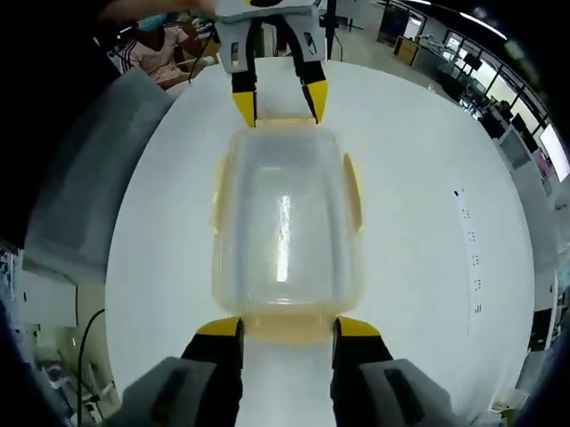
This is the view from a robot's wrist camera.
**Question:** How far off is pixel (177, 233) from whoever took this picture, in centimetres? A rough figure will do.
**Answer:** approximately 21 centimetres

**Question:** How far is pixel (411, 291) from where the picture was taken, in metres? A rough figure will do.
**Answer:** approximately 0.18 metres

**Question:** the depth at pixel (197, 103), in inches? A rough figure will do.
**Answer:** approximately 12 inches

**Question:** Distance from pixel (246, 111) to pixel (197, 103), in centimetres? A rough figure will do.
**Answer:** approximately 26 centimetres

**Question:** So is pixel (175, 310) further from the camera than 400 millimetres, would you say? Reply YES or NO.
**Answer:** NO

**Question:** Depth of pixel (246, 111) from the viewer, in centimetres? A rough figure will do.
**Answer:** approximately 16 centimetres

